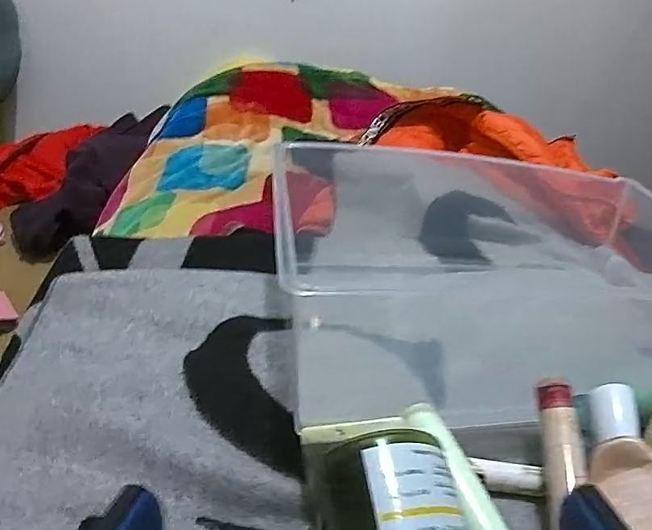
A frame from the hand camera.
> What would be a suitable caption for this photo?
A clear plastic box and some cosmetics sit on a grey and black blanket, with colourful fabrics piled behind.
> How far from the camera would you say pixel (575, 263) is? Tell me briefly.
Estimated at 34.0 centimeters.
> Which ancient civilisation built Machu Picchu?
The Inca
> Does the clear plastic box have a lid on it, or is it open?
It's open
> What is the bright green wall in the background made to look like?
The wall isn't green; it's plain and greyish
